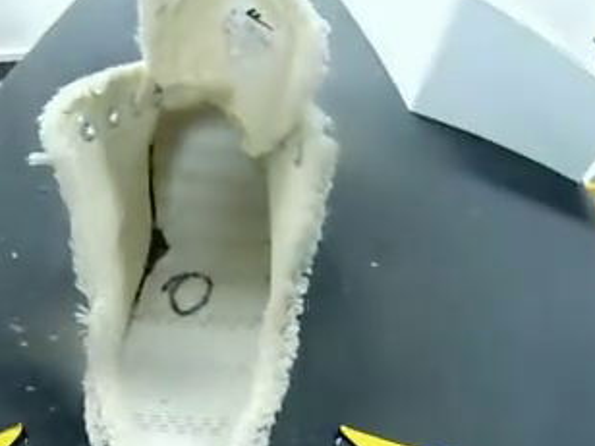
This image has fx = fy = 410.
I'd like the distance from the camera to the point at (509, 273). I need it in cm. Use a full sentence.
The camera depth at the point at (509, 273) is 28.6 centimetres.
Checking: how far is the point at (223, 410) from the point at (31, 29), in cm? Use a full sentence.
Measured point to point, the point at (223, 410) and the point at (31, 29) are 174.0 centimetres apart.
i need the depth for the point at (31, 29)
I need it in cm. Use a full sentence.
From the viewpoint of this photo, the point at (31, 29) is 127.5 centimetres away.
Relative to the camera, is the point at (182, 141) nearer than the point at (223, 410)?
no
